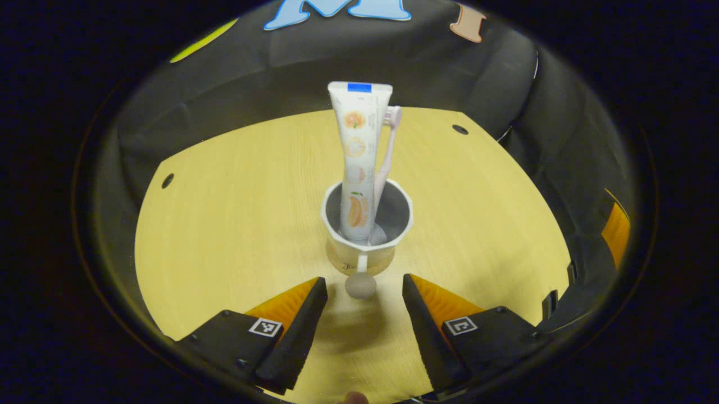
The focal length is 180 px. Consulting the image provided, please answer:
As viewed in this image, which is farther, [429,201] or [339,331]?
[429,201]

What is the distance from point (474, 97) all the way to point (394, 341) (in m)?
0.82

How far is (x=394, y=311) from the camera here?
190mm

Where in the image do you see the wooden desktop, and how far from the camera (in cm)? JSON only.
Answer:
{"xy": [224, 224], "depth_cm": 23.1}

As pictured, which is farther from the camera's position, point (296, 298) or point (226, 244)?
point (226, 244)

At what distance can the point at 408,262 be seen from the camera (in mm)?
228

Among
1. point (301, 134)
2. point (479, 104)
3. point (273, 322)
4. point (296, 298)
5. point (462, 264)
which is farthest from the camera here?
point (479, 104)

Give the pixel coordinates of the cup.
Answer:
(395, 216)

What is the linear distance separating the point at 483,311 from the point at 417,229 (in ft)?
0.64

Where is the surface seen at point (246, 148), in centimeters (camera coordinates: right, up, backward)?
(-25.8, 15.3, -32.7)

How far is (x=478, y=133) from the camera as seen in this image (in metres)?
0.45

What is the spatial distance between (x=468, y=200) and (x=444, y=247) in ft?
0.41

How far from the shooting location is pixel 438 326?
0.07 metres

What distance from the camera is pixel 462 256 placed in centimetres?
23.5

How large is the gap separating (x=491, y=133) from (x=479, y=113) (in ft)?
0.59

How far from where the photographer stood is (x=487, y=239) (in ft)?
0.83

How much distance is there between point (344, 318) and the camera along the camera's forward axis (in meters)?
0.18

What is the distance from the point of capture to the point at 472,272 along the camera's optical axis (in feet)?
0.73

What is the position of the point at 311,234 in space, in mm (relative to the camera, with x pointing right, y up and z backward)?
(-68, -42, -239)
